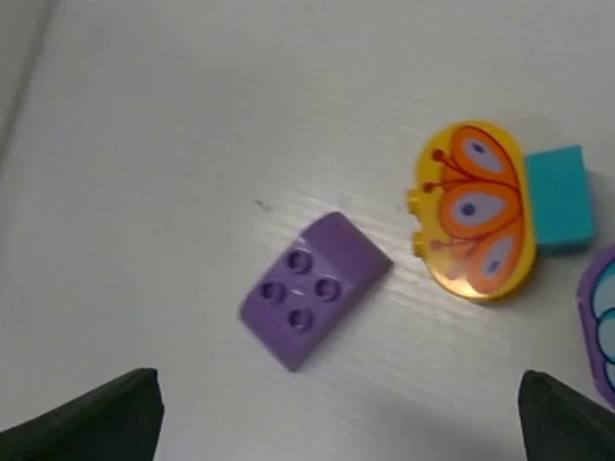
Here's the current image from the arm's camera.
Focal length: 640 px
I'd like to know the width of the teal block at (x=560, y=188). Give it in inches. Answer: Around 0.7 inches.
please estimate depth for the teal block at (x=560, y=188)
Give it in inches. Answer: Around 8.4 inches.
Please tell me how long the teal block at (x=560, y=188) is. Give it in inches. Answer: Around 1.3 inches.
